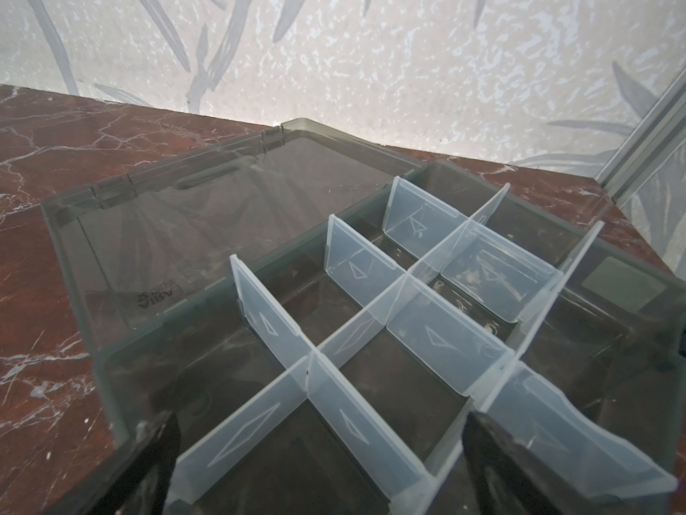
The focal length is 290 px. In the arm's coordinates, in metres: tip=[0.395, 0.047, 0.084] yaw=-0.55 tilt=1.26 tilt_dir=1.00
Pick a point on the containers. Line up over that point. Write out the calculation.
Containers: pixel (108, 370)
Going straight down, the gripper lands at: (306, 477)
Error right in the image ≈ -0.093 m
Error up in the image ≈ 0.031 m
Image right, in the arm's axes = (cos(yaw), sin(yaw)) = (cos(-0.55), sin(-0.55)) = (0.853, -0.523)
Image up, in the arm's axes = (-sin(yaw), cos(yaw)) = (0.523, 0.853)
Move = error right · image right + error up · image up = -0.093 · (0.853, -0.523) + 0.031 · (0.523, 0.853) = (-0.063, 0.075) m
Target = tip + move = (0.395, 0.047) + (-0.063, 0.075) = (0.332, 0.122) m
Distance to move = √((-0.063)² + 0.075²) = 0.098 m
Lined up to begin with (within 0.02 m)? 0.098 ≥ 0.02, so no
